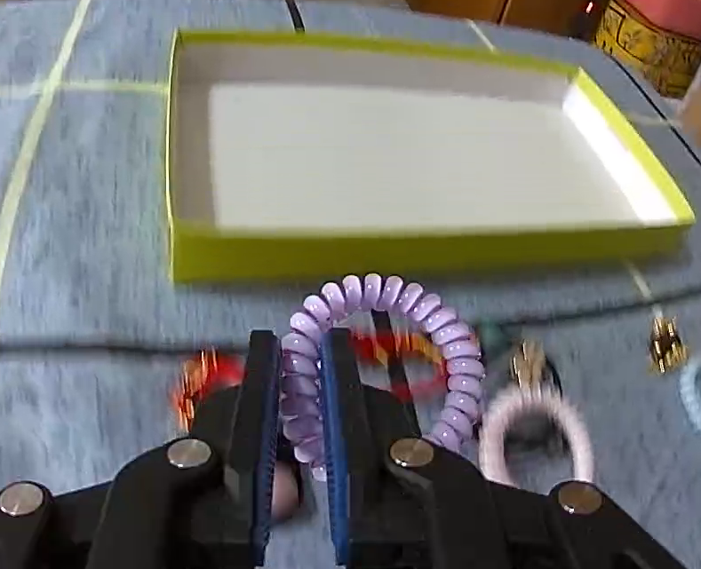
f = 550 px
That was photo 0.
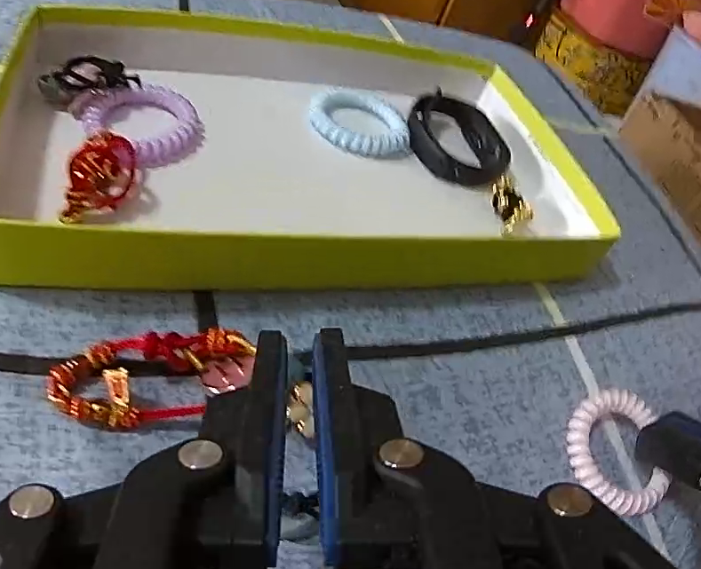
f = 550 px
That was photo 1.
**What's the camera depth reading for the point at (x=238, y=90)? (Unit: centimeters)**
The range from the camera to the point at (x=238, y=90) is 26.5 cm.

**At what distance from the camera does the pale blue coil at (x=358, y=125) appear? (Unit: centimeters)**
The distance between the lens and the pale blue coil at (x=358, y=125) is 27.7 cm.

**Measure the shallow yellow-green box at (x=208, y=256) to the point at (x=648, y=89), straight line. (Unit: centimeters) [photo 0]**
The actual distance between the shallow yellow-green box at (x=208, y=256) and the point at (x=648, y=89) is close to 43.4 cm.

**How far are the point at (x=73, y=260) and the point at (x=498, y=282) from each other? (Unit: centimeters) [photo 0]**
As the crow flies, the point at (x=73, y=260) to the point at (x=498, y=282) is 18.3 cm.

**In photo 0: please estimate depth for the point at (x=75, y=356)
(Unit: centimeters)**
The distance from the camera to the point at (x=75, y=356) is 17.6 cm.

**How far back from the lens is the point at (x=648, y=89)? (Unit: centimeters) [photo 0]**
The point at (x=648, y=89) sits 42.7 cm from the camera.

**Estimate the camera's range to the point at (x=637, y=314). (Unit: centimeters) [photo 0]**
Along the camera's viewing axis, the point at (x=637, y=314) is 25.4 cm out.

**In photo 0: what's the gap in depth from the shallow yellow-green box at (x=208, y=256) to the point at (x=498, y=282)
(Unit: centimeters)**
How much farther the point at (x=498, y=282) is than the shallow yellow-green box at (x=208, y=256) from the camera: 4.9 cm.

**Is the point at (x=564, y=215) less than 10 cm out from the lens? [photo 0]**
No

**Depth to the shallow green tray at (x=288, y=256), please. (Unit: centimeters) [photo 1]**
The estimated depth of the shallow green tray at (x=288, y=256) from the camera is 17.9 cm.

